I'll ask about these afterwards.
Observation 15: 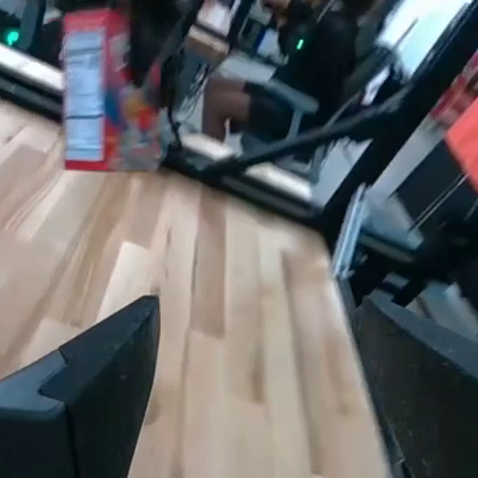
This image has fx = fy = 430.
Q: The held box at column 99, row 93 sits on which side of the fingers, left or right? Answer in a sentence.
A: To line up with the held box at column 99, row 93, the gripper must shift left.
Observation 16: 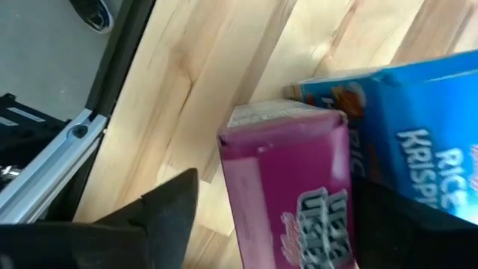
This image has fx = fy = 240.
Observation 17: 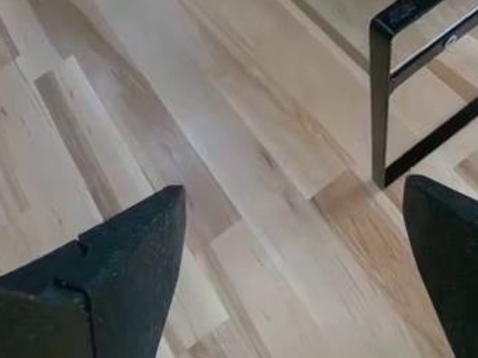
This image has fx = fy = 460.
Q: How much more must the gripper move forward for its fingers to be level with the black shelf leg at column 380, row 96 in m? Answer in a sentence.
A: Along the tool axis, the black shelf leg at column 380, row 96 sits beyond the tool tip by 0.094 m.
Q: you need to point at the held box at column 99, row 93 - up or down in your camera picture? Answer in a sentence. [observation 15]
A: To aim directly at the held box at column 99, row 93, the end effector must shift, in its own camera frame, up.
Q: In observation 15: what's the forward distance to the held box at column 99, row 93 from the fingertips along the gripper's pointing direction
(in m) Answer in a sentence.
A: The forward offset of the held box at column 99, row 93 from the gripper's fingertips along the gripper's pointing direction is 0.249 m.
